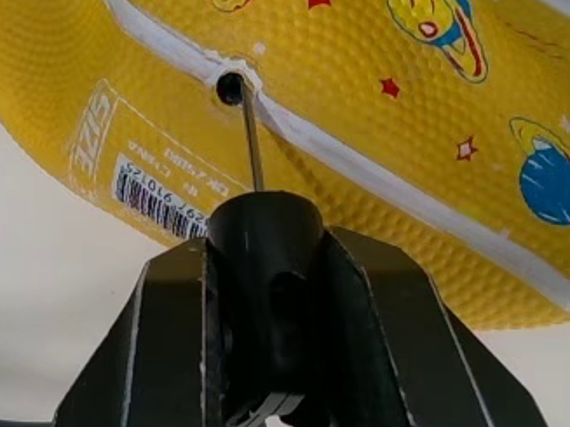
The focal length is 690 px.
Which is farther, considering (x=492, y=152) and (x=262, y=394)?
(x=492, y=152)

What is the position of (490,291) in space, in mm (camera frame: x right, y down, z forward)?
(34, 13, 118)

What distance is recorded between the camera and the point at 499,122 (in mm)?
111

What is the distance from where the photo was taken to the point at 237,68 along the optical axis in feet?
0.37

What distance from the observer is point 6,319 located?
0.20 metres

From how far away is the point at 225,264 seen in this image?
0.313 feet

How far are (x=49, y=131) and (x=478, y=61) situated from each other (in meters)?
0.08

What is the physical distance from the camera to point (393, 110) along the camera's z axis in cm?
11.1

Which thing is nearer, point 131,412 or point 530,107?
point 131,412

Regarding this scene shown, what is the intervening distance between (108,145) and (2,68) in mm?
28

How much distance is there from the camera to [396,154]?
11.2cm

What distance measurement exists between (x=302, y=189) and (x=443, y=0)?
37mm

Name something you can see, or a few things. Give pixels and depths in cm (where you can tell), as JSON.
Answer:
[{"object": "needle", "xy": [251, 147]}, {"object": "ball", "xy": [480, 9], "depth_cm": 10.7}]

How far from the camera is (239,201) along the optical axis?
0.10 m

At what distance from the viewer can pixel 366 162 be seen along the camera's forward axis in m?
0.11

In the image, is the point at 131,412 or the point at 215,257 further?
the point at 215,257

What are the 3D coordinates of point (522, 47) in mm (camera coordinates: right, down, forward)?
(35, -25, 105)

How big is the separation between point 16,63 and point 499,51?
9.0cm
